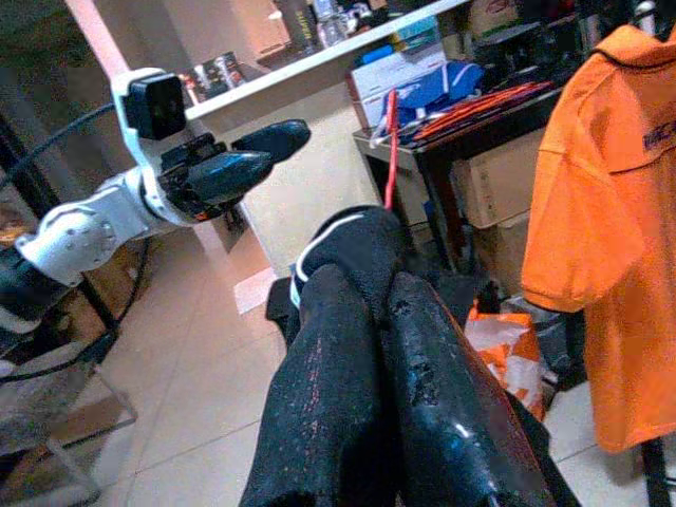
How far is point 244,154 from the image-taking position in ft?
0.964

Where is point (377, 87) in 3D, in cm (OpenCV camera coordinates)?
(13.5, -53.3, 138.7)

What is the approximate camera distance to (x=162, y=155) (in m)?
0.334

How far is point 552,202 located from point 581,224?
0.166 ft

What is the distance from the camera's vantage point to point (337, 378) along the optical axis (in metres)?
0.061

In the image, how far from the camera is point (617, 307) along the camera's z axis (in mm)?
625

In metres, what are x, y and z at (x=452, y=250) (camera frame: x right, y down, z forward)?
(0.297, 0.000, 1.089)

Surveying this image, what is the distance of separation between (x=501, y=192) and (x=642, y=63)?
1.721ft

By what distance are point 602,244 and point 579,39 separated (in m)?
0.762

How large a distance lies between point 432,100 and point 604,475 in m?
0.944

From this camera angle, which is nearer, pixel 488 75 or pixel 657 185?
pixel 657 185

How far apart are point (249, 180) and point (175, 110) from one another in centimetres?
9.5

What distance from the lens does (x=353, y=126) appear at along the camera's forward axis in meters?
1.528

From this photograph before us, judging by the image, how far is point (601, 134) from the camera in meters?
0.558

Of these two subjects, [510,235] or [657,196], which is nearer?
[657,196]

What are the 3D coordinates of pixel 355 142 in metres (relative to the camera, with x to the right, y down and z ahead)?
(0.069, -0.390, 1.533)

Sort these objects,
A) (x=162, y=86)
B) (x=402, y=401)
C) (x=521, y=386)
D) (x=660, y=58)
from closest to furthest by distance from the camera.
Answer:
(x=402, y=401), (x=162, y=86), (x=660, y=58), (x=521, y=386)

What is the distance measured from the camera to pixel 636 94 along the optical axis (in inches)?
22.01

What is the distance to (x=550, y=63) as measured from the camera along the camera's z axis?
109.6cm

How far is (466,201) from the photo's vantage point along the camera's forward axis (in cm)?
109.2

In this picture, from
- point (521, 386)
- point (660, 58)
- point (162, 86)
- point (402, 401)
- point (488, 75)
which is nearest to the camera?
point (402, 401)

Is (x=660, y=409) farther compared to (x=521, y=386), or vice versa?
(x=521, y=386)

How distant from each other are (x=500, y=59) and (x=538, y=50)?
0.095 m
